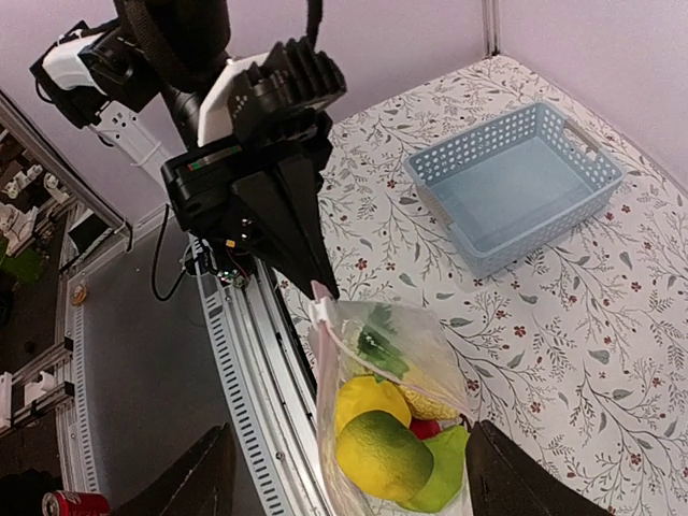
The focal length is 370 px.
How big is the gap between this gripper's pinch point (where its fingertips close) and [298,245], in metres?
0.111

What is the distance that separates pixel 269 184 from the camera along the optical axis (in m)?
0.181

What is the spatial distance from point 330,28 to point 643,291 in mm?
728

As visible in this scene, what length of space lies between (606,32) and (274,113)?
0.710 meters

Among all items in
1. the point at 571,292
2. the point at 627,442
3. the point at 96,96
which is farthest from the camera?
the point at 571,292

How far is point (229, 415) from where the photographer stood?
49.1cm

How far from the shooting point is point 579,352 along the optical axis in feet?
1.327

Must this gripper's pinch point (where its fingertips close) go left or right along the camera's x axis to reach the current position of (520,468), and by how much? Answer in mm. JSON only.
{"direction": "right", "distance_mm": 37}

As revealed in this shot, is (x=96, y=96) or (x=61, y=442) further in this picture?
(x=61, y=442)

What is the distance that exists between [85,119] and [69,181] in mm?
324

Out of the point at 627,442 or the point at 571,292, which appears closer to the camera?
the point at 627,442

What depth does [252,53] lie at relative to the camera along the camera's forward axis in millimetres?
619

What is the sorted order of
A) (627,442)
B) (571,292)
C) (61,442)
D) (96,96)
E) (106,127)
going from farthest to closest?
(61,442) → (571,292) → (106,127) → (96,96) → (627,442)

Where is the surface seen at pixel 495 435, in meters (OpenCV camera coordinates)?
(0.038, 0.046, 0.080)

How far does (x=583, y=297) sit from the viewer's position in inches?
17.27

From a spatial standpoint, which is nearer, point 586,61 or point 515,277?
point 515,277

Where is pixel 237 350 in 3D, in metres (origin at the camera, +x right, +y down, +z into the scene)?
(-0.169, 0.148, 0.543)

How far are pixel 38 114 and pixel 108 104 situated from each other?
0.968ft

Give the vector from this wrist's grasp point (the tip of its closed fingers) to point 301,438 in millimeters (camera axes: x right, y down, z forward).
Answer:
(-60, 192, 356)

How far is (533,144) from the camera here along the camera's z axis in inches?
23.29

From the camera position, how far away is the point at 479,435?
84 mm

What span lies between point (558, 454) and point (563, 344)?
144mm

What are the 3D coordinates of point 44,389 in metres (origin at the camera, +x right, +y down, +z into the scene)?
(-0.683, 0.304, 0.599)

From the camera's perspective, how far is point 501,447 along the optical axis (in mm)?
74

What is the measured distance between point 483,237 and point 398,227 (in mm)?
136

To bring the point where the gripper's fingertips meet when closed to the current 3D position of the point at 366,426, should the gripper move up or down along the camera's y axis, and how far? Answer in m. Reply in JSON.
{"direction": "down", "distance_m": 0.069}

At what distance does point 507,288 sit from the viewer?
1.576 ft
